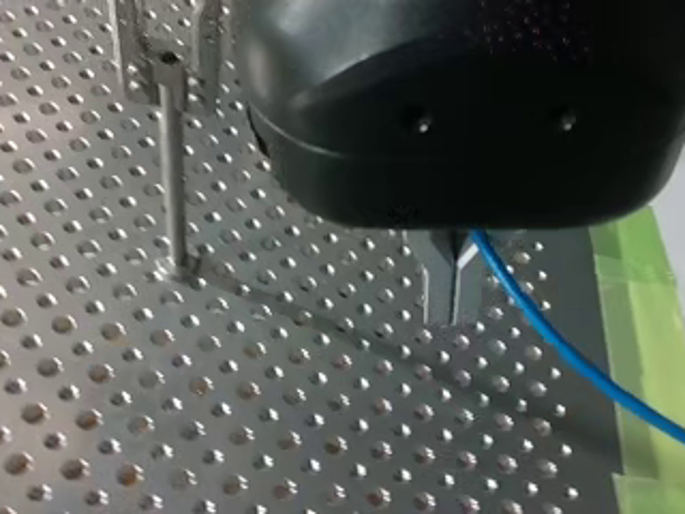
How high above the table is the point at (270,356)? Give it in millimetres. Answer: 0 mm
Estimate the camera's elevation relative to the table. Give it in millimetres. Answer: 276 mm
